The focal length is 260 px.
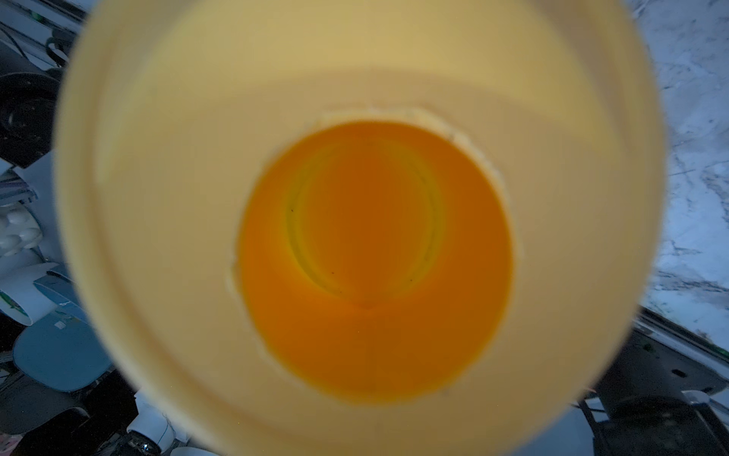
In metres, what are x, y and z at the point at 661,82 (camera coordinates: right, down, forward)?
(0.214, -0.097, 0.183)

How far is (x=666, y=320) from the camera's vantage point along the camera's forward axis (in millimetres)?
259

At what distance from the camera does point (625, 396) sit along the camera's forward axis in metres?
0.233

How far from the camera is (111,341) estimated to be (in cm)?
9.0

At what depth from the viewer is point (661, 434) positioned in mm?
207

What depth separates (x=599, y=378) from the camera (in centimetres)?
26.2

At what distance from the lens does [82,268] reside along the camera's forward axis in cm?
9.6

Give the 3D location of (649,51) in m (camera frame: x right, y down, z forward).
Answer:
(0.200, -0.115, 0.179)

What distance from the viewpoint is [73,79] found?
10.8 centimetres

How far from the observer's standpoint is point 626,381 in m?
0.241

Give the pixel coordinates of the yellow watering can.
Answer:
(166, 237)
